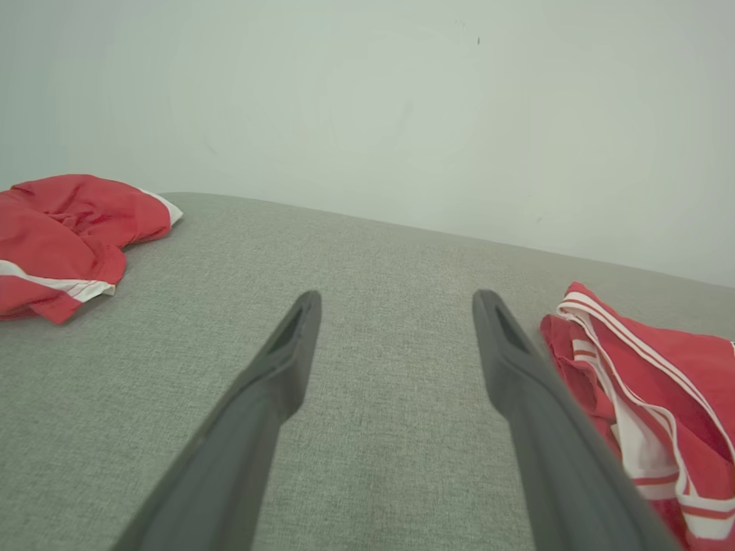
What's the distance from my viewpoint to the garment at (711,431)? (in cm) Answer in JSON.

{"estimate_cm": 19.9}

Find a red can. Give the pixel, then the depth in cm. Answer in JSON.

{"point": null, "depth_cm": null}

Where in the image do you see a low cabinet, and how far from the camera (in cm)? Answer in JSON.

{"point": null, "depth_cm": null}

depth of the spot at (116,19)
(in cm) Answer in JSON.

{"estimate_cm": 57.3}

